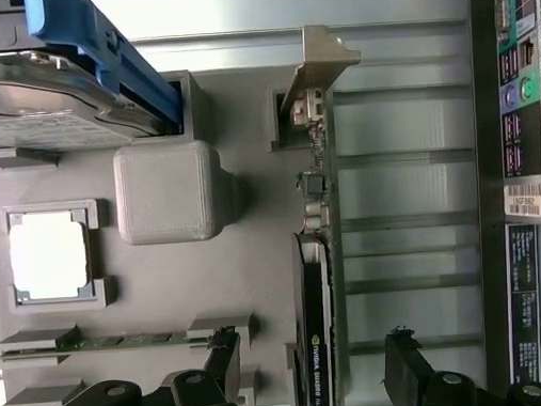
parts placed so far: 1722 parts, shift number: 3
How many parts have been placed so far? 1722 parts have been placed so far.
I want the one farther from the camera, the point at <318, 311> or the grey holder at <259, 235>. grey holder
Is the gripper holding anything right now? Nothing, fingers are open
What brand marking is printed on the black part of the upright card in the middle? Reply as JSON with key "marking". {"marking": "NVIDIA"}
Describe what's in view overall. Computer parts are held in grey fixtures on a grey surface, including a circuit card standing on edge and a square chip-like part with a bright glare on it. A blue-framed drive-like part sits at the top left, next to a rounded grey block. To the right is a metal tray or chassis with raised ribs, and black gripper fingers show along the bottom edge.
